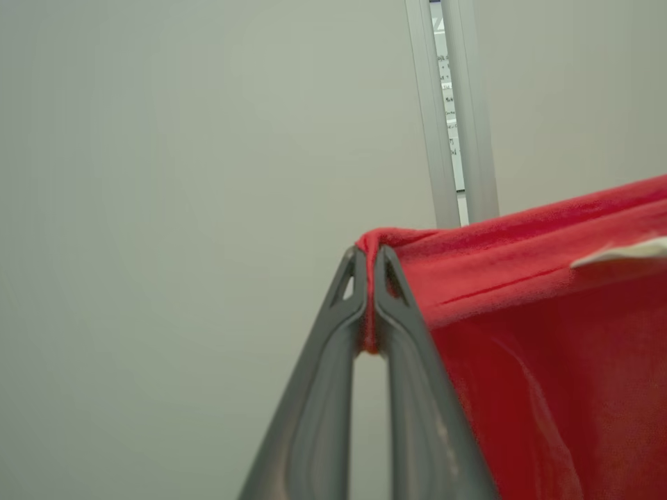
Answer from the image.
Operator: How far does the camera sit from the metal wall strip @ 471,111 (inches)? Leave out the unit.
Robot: 15.9
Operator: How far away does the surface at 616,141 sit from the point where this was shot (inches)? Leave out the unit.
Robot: 15.4
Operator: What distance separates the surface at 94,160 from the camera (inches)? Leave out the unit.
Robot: 17.3
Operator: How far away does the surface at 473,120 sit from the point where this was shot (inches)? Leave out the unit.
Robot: 15.9
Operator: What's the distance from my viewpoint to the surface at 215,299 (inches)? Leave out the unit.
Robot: 17.2
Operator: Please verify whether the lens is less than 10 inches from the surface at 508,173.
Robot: no
